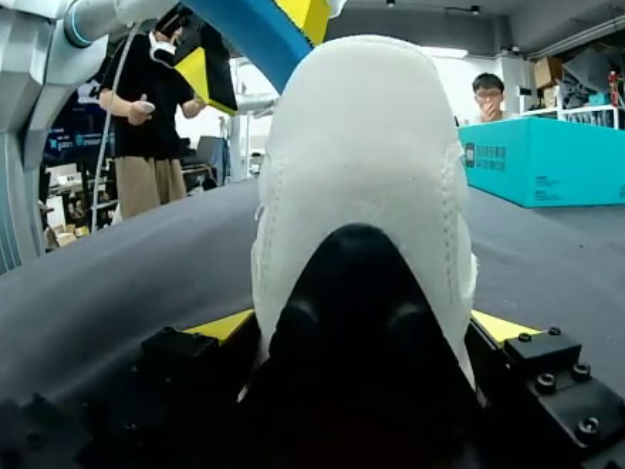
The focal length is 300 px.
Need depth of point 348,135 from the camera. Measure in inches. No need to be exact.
3 in
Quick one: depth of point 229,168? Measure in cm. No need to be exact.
237 cm
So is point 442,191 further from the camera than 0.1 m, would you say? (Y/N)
N
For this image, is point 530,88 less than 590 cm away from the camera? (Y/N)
Y
